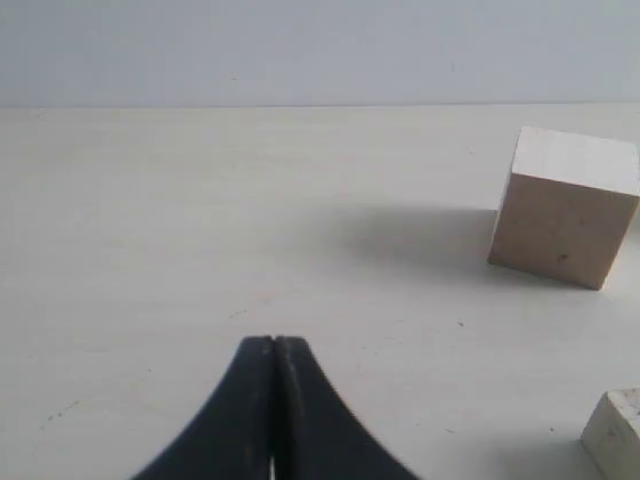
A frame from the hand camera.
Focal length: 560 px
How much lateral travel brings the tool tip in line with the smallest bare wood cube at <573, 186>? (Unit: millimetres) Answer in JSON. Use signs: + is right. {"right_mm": 194}
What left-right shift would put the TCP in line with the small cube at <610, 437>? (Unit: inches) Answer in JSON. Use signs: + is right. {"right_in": 6}
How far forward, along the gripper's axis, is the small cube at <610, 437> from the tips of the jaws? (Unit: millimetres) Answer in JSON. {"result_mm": 118}
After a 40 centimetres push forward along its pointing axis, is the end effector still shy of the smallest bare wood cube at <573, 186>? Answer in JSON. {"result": false}
